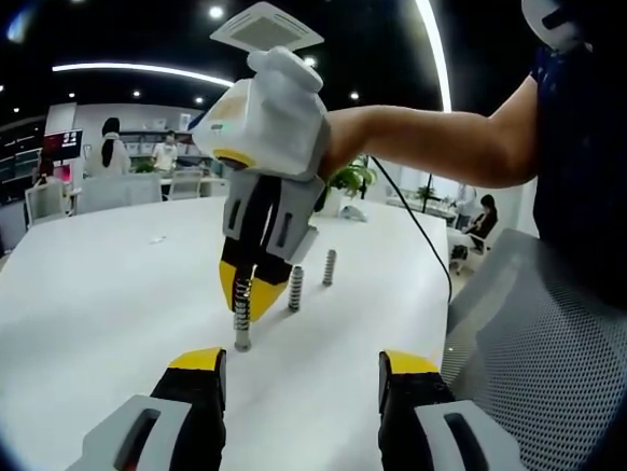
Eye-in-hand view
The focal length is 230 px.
Operator: depth from camera for the surface at [354, 357]
Use a full sentence.
Robot: The distance from the camera to the surface at [354, 357] comes out to 210 millimeters.
Operator: What's the range from the camera to the pin at [241, 344]? Answer in a sentence.
Robot: The distance from the camera to the pin at [241, 344] is 195 millimeters.
Operator: So how far away from us is the surface at [373, 138] in this picture? Answer in a sentence.
Robot: Relative to the camera, the surface at [373, 138] sits at a depth of 201 millimeters.
Operator: Could you work out the distance between the pin at [241, 344] and the surface at [373, 138]? Answer in a sentence.
Robot: The segment joining the pin at [241, 344] and the surface at [373, 138] has a length of 237 millimeters.
Operator: is the camera less than 70 millimeters away from the surface at [305, 192]
(yes/no)
Robot: no
Operator: Please identify which of the surface at [198, 84] and the surface at [333, 280] is nearest the camera. Answer in a sentence.
Robot: Of the surface at [198, 84] and the surface at [333, 280], the shallower in depth is the surface at [333, 280].
